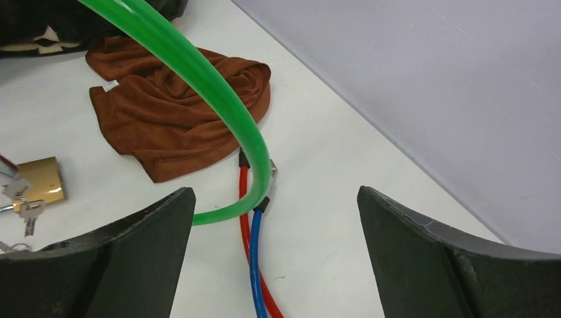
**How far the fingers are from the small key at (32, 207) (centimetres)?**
35.8 centimetres.

